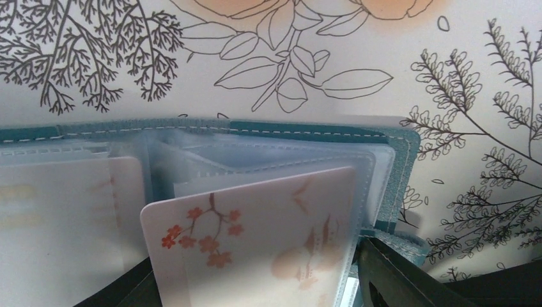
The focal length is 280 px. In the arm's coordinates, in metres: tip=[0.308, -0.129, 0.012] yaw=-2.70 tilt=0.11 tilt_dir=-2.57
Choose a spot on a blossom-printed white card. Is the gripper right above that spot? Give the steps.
Blossom-printed white card: at (249, 243)
Going straight down, the gripper lands at: (277, 252)
Offset right in the picture ≈ -0.009 m
Offset up in the picture ≈ 0.013 m
Picture right, in the arm's axes = (cos(yaw), sin(yaw)) = (cos(-2.70), sin(-2.70)) = (-0.904, -0.427)
Picture up, in the arm's axes = (-sin(yaw), cos(yaw)) = (0.427, -0.904)
Move = offset right × picture right + offset up × picture up = -0.009 × (-0.904, -0.427) + 0.013 × (0.427, -0.904) = (0.014, -0.008) m
Goal = tip + move = (0.308, -0.129) + (0.014, -0.008) = (0.322, -0.137) m
Distance to move = √(0.014² + (-0.008)²) = 0.016 m
Lined up (within 0.02 m)? 0.016 < 0.02, so yes
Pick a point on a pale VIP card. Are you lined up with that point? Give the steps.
Pale VIP card: at (72, 203)
Going straight down, the gripper lands at: (277, 252)
Offset right in the picture ≈ -0.060 m
Offset up in the picture ≈ 0.026 m
Picture right, in the arm's axes = (cos(yaw), sin(yaw)) = (cos(-2.70), sin(-2.70)) = (-0.904, -0.427)
Picture up, in the arm's axes = (-sin(yaw), cos(yaw)) = (0.427, -0.904)
Move = offset right × picture right + offset up × picture up = -0.060 × (-0.904, -0.427) + 0.026 × (0.427, -0.904) = (0.065, 0.002) m
Goal = tip + move = (0.308, -0.129) + (0.065, 0.002) = (0.373, -0.127) m
Distance to move = √(0.065² + 0.002²) = 0.065 m
Lined up (within 0.02 m)? 0.065 ≥ 0.02, so no
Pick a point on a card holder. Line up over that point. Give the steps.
Card holder: at (176, 158)
Going straight down, the gripper lands at: (277, 252)
Offset right in the picture ≈ -0.030 m
Offset up in the picture ≈ 0.035 m
Picture right, in the arm's axes = (cos(yaw), sin(yaw)) = (cos(-2.70), sin(-2.70)) = (-0.904, -0.427)
Picture up, in the arm's axes = (-sin(yaw), cos(yaw)) = (0.427, -0.904)
Move = offset right × picture right + offset up × picture up = -0.030 × (-0.904, -0.427) + 0.035 × (0.427, -0.904) = (0.042, -0.019) m
Goal = tip + move = (0.308, -0.129) + (0.042, -0.019) = (0.350, -0.148) m
Distance to move = √(0.042² + (-0.019)²) = 0.046 m
Lined up already (within 0.02 m)? 0.046 ≥ 0.02, so no
